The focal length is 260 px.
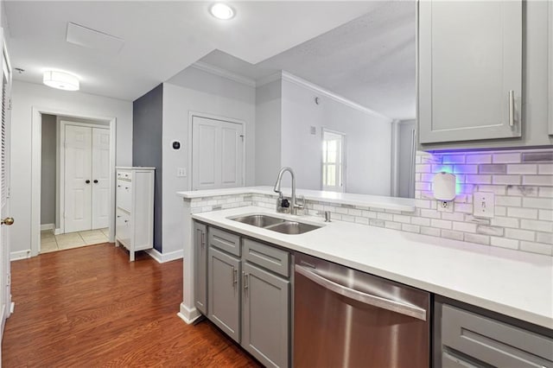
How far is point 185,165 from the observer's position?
3691 millimetres

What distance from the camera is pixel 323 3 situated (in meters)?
1.78

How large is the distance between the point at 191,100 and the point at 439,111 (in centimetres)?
332

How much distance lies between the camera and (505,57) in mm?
977

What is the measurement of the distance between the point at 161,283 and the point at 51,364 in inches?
47.3

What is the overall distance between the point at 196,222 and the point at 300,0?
1795 millimetres

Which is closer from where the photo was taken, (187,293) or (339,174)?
(187,293)

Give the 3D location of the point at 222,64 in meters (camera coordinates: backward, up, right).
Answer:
(-3.70, 1.72, -0.77)

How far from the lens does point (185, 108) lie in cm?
364

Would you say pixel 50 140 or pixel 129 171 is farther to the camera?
pixel 50 140

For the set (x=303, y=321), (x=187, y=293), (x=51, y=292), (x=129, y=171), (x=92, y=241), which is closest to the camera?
(x=303, y=321)

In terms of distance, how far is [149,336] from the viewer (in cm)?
195

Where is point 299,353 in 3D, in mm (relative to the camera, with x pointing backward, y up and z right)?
(-1347, -887, 120)

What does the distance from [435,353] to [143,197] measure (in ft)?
11.8

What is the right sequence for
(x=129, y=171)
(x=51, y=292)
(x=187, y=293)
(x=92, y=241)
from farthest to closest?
(x=92, y=241) → (x=129, y=171) → (x=51, y=292) → (x=187, y=293)

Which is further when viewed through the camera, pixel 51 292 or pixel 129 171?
pixel 129 171

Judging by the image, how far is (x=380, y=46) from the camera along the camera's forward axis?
3.08 m

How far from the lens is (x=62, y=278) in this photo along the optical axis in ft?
9.58

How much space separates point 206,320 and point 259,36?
8.09ft

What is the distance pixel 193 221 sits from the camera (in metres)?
2.12

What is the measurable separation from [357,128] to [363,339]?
5401 millimetres

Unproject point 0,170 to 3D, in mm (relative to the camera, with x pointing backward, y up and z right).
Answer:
(-1391, 72, -1490)

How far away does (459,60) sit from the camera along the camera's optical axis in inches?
42.9
